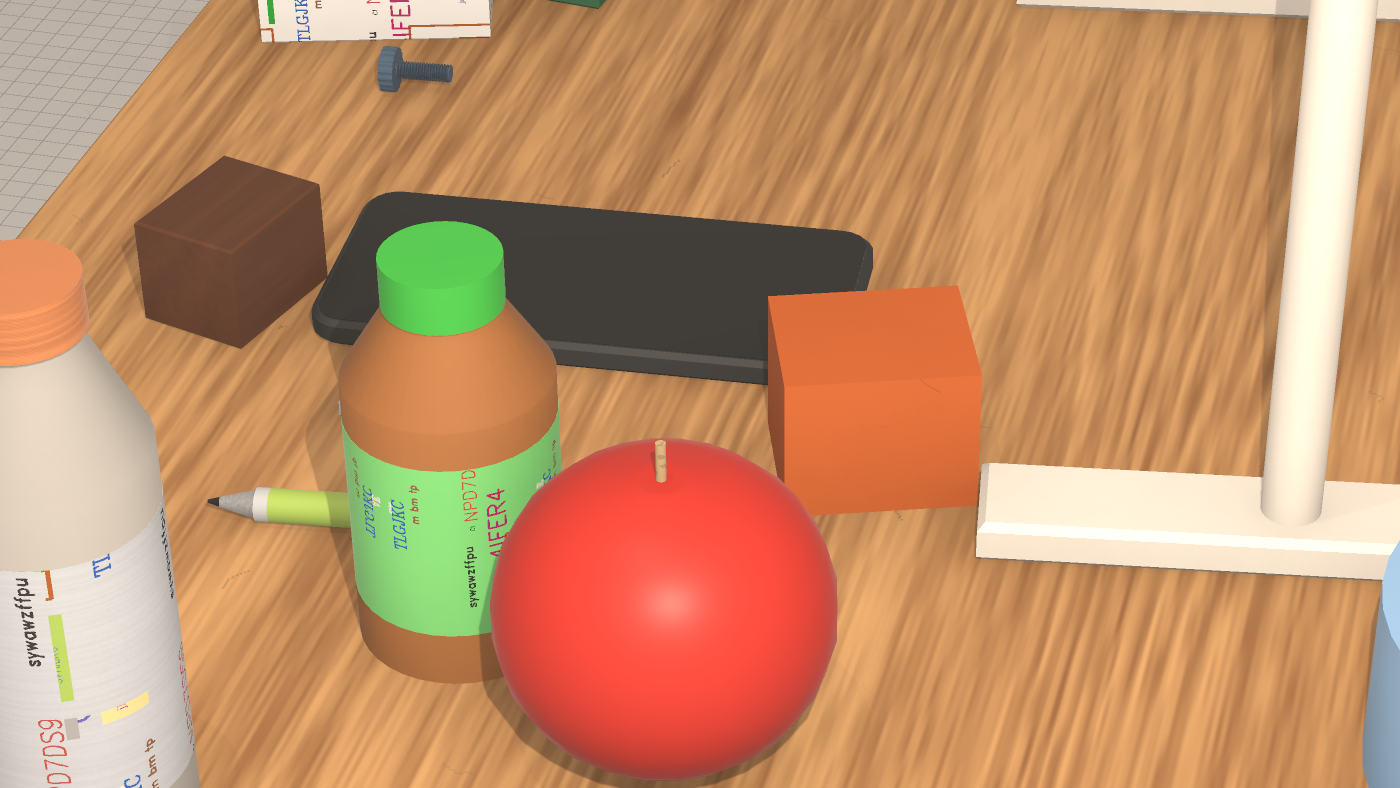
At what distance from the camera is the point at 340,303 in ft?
3.20

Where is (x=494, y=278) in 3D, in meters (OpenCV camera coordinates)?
(-0.048, -0.027, 0.801)

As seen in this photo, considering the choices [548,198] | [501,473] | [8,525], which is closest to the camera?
[8,525]

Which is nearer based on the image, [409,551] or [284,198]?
[409,551]

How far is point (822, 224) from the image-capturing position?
1021 millimetres

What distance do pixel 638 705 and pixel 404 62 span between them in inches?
14.52

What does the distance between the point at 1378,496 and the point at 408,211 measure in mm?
303

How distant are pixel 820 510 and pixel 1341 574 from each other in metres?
0.14

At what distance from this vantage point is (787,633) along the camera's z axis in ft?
2.56

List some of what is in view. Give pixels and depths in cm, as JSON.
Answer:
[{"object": "block", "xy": [231, 251], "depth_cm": 95.2}]

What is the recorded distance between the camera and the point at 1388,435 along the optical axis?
928 millimetres

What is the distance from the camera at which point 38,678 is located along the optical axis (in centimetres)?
75.9

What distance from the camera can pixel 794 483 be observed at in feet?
2.94

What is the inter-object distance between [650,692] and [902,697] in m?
0.09

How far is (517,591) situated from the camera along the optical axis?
2.578ft

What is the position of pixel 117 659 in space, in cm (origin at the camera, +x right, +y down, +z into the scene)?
(-13.0, 5.9, 76.2)

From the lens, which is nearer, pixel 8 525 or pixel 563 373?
pixel 8 525

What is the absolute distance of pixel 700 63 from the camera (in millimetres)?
1103
